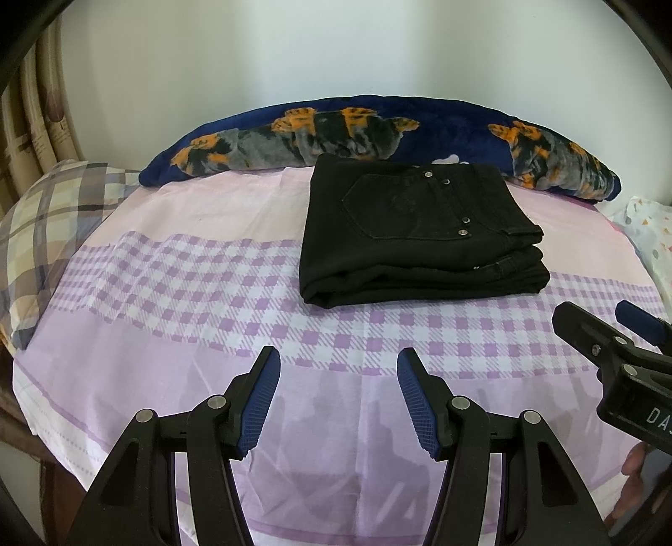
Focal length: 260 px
1. What's the camera's distance to the surface at 518,172? [metres]
~0.371 meters.
2. What's the camera's distance to the surface at 212,284? [metres]
~0.245 meters.
3. What's the camera's distance to the surface at 556,267? [metres]
~0.261 meters.
4. What's the camera's distance to the surface at 258,254? [metres]
~0.271 meters.
5. What's the camera's distance to the surface at 189,93? [metres]
~0.406 meters.
6. What's the camera's distance to the surface at 227,237? [metres]
~0.292 meters.
7. The surface at 227,237 is how far from the surface at 518,172? [metres]
~0.512 meters.
